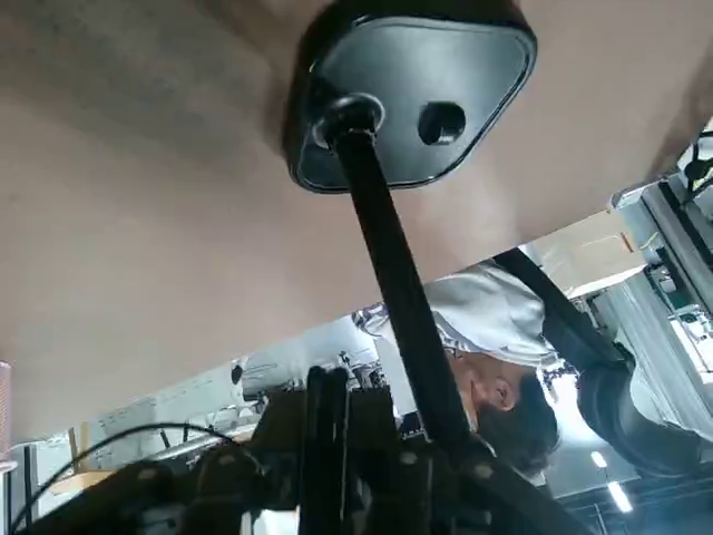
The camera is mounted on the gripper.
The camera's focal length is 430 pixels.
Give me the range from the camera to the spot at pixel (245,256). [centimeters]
Approximately 37 centimeters.
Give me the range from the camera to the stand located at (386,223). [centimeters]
Approximately 20 centimeters.
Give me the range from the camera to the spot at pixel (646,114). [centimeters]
Approximately 35 centimeters.
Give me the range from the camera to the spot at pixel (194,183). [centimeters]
Approximately 25 centimeters.
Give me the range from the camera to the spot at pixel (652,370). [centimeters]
Approximately 440 centimeters.
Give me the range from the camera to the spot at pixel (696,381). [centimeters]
Approximately 407 centimeters.
